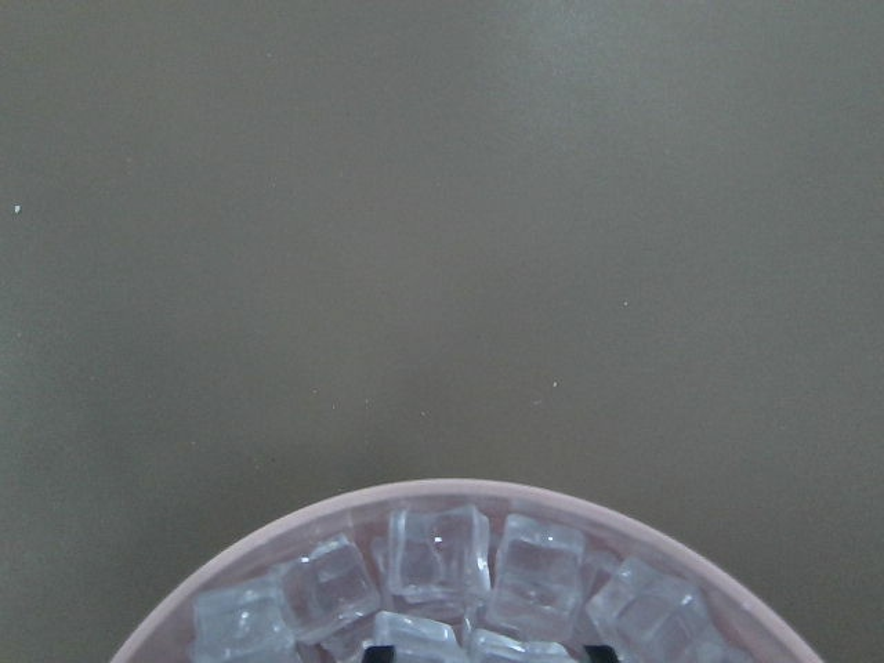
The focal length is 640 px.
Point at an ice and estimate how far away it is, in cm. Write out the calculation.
Position in the image: (539, 593)
Opposite edges: (497, 570), (582, 592)
Size in the image = √((582 - 497)² + (592 - 570)²) = 88 px
True size ≈ 2.3 cm
Distance from the camera = focal length × true size / size in the image = 640 × 2.3 / 88 = 16.7 cm
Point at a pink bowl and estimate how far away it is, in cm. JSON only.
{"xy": [357, 514], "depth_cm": 18.0}
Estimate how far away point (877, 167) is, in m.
0.249
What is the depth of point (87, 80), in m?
0.308
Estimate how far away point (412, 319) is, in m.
0.261
